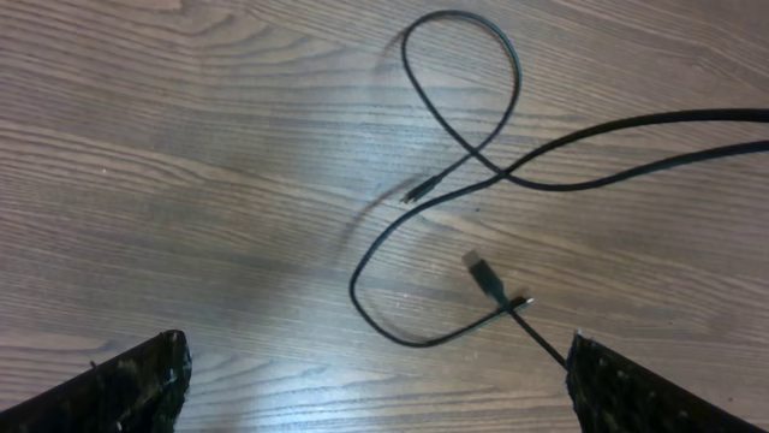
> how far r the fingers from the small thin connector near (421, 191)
0.270 m.
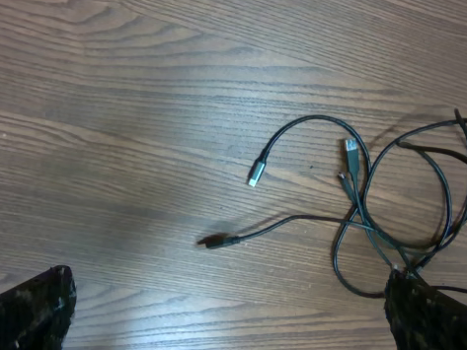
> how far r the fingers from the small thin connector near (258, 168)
0.263 m.
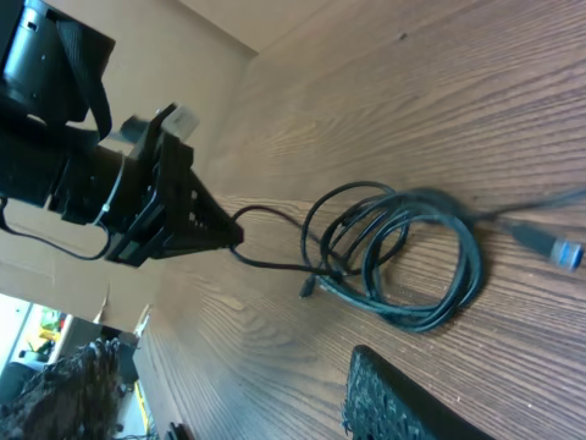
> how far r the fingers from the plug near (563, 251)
0.244 m.
